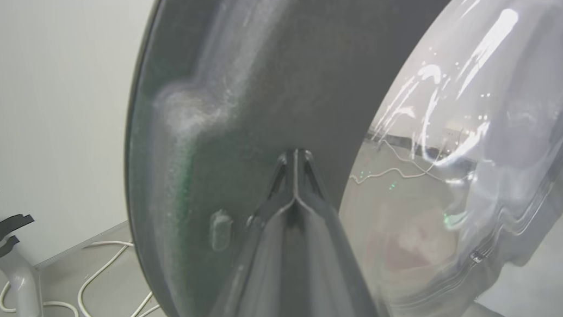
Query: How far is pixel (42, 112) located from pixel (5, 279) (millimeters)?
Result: approximately 478 mm
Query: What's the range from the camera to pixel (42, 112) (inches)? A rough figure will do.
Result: approximately 23 in
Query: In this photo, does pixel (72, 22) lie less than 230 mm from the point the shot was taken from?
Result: no
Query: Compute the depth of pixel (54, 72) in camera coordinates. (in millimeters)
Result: approximately 567 mm
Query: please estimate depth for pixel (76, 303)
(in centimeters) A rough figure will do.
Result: approximately 73 cm
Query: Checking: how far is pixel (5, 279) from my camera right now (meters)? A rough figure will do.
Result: approximately 0.71 m
